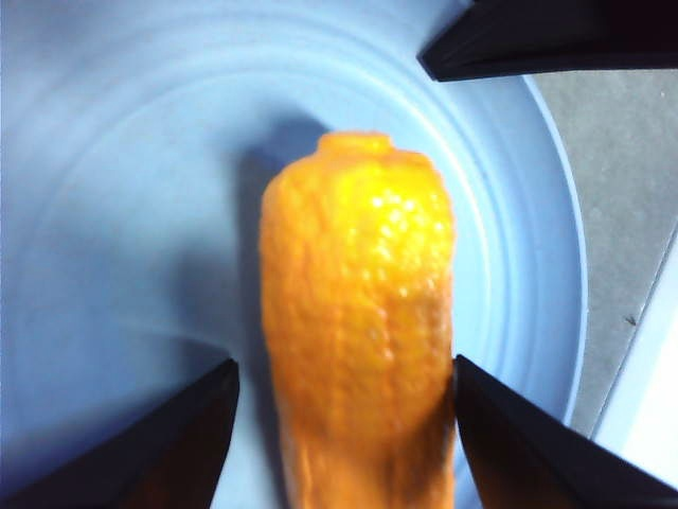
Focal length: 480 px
[request] Could you check which is nearer to the camera, the spot at pixel x=77, y=281 or the spot at pixel x=594, y=303?
[reply] the spot at pixel x=77, y=281
[request] The spot at pixel x=402, y=392 is less than 7 cm from camera, true?
[reply] no
[request] Say how far the spot at pixel x=231, y=380 is from the spot at pixel x=569, y=87.
[reply] ~27.8 cm
[request] Camera distance of the spot at pixel x=65, y=237?
[reply] ~11.0 cm
